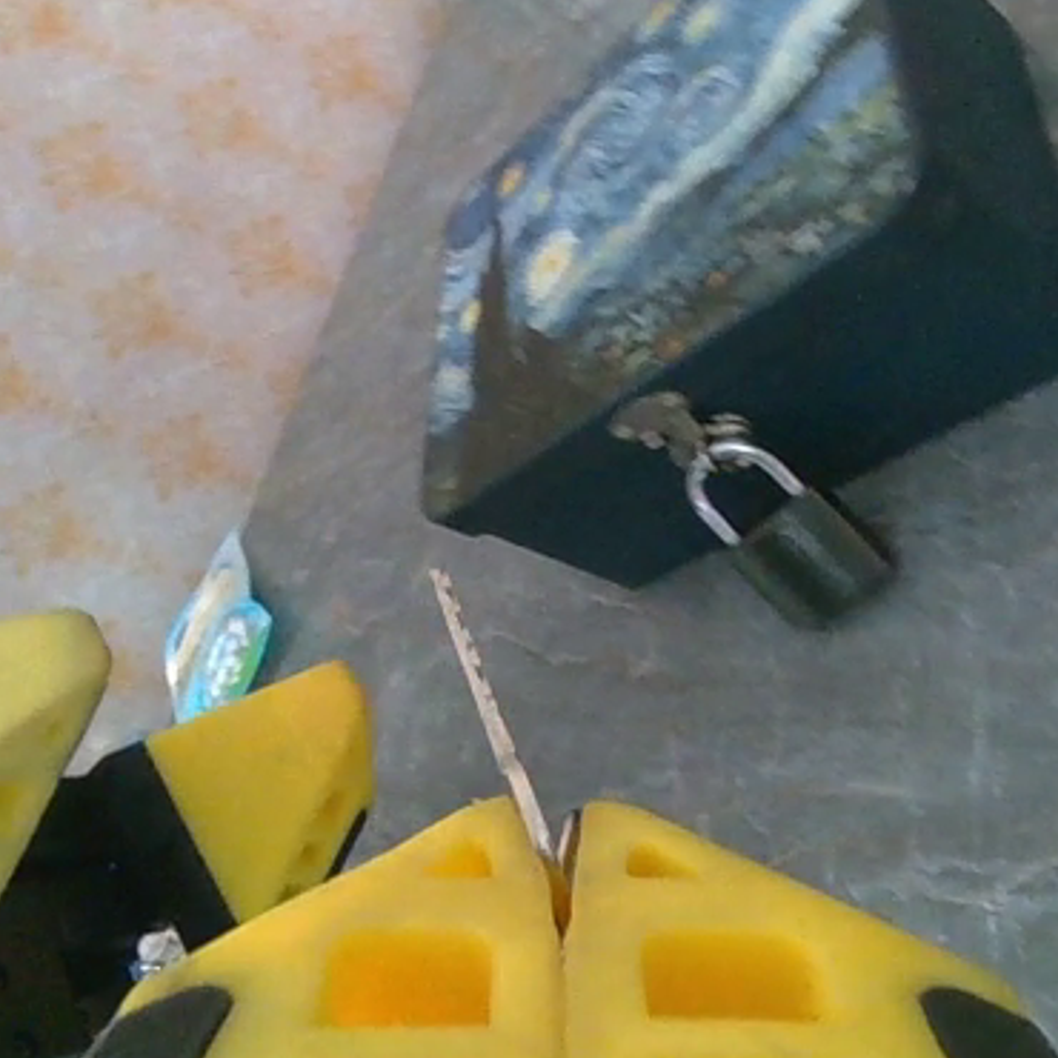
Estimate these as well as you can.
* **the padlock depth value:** 27cm
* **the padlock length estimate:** 5cm
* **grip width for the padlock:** 3cm
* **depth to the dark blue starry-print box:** 23cm
